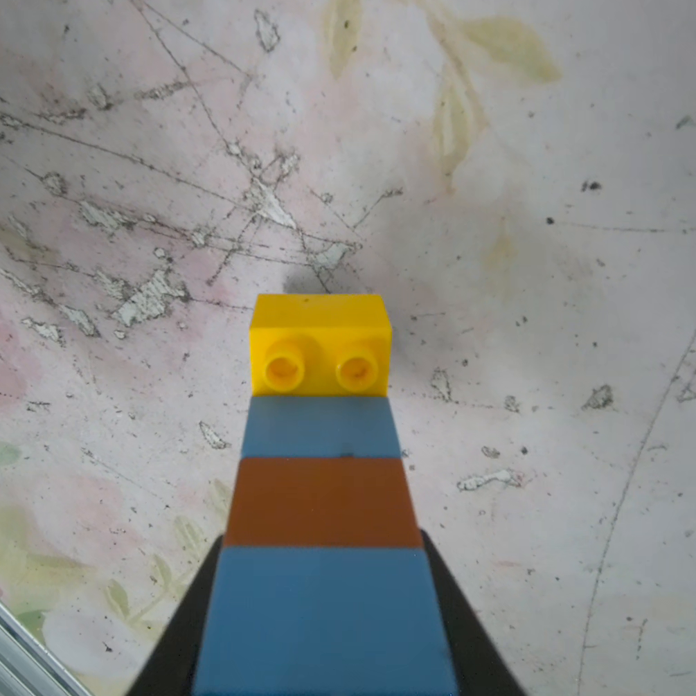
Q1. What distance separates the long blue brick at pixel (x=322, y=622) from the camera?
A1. The depth is 65 millimeters.

